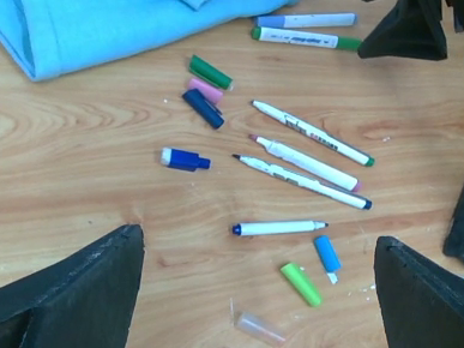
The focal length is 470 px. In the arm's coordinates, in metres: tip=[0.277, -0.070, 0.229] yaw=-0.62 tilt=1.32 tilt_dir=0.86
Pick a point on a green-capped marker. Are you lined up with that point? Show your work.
Green-capped marker: at (199, 69)
Spot straight below the gripper: (160, 324)
Gap right in the picture ≈ 0.009 m
Gap up in the picture ≈ 0.219 m
Picture right, in the arm's axes = (cos(yaw), sin(yaw)) = (cos(-0.62), sin(-0.62)) = (0.814, -0.581)
Picture up, in the arm's axes = (-sin(yaw), cos(yaw)) = (0.581, 0.814)
Move = gap right × picture right + gap up × picture up = 0.009 × (0.814, -0.581) + 0.219 × (0.581, 0.814) = (0.135, 0.173) m
New position = tip + move = (0.277, -0.070) + (0.135, 0.173) = (0.412, 0.103) m
Length of the move = √(0.135² + 0.173²) = 0.219 m
Lined up (within 0.02 m)? 0.219 ≥ 0.02, so no
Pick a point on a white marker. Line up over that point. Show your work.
White marker: at (273, 148)
Spot straight below the gripper: (160, 324)
Gap right in the picture ≈ 0.082 m
Gap up in the picture ≈ 0.156 m
Picture right, in the arm's axes = (cos(yaw), sin(yaw)) = (cos(-0.62), sin(-0.62)) = (0.814, -0.581)
Picture up, in the arm's axes = (-sin(yaw), cos(yaw)) = (0.581, 0.814)
Move = gap right × picture right + gap up × picture up = 0.082 × (0.814, -0.581) + 0.156 × (0.581, 0.814) = (0.157, 0.079) m
New position = tip + move = (0.277, -0.070) + (0.157, 0.079) = (0.434, 0.009) m
Length of the move = √(0.157² + 0.079²) = 0.176 m
Lined up to begin with (within 0.02 m)? 0.176 ≥ 0.02, so no
